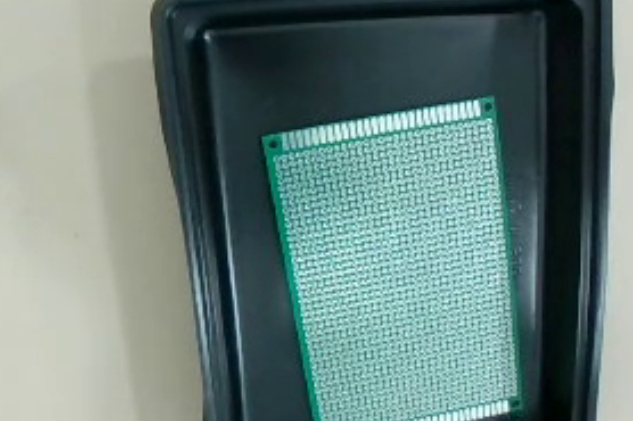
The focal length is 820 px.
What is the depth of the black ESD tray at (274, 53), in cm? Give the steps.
Real size ≈ 13.2 cm
Edges: (190, 266), (603, 236)
Size in the image = √((603 − 190)² + (266 − 236)²) = 414 px
Distance = focal length × real size ÷ size in the image = 820 × 13.2 ÷ 414 = 26.1 cm
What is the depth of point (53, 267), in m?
0.28
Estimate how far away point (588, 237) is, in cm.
25.0
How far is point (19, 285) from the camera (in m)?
0.28
